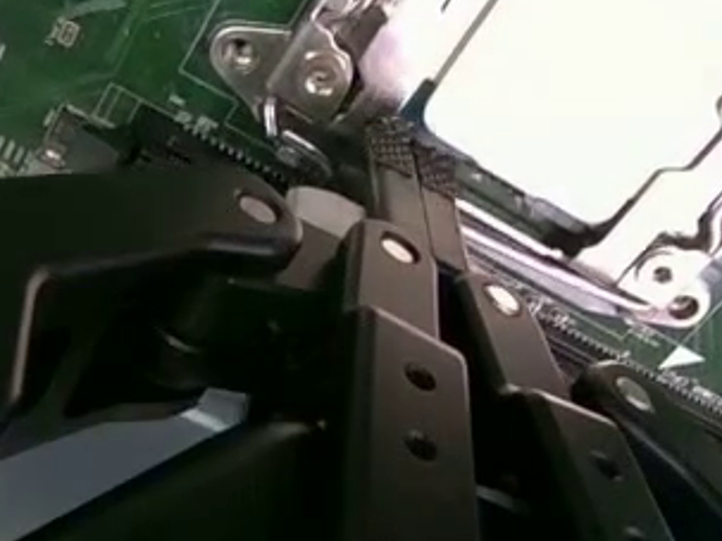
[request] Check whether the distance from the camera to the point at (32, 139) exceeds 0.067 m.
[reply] Yes.
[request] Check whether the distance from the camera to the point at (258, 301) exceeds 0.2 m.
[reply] No.
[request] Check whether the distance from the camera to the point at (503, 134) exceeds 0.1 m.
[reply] Yes.
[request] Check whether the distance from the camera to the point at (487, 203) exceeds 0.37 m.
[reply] No.
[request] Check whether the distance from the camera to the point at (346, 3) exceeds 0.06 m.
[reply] Yes.
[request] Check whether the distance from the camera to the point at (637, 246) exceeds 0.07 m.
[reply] Yes.
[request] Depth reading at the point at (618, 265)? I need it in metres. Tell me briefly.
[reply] The depth of the point at (618, 265) is 0.167 m.
